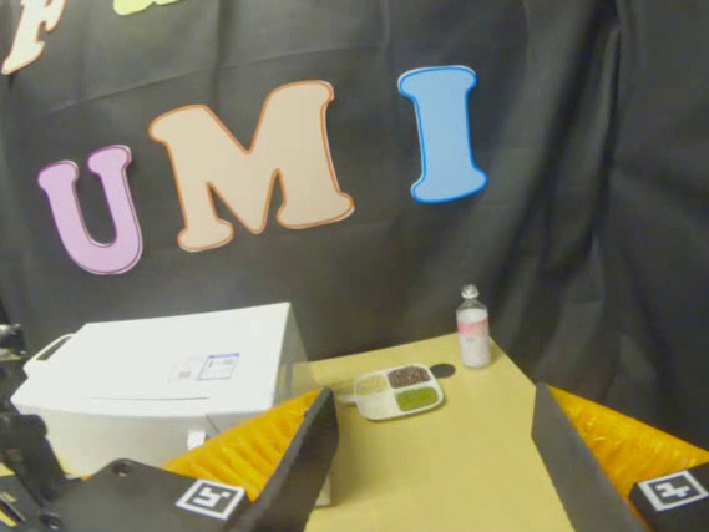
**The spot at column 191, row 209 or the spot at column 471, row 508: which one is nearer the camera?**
the spot at column 471, row 508

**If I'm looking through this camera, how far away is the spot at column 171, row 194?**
736 millimeters

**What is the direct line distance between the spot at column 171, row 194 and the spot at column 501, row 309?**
786 millimeters

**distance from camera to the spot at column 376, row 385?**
764 millimeters

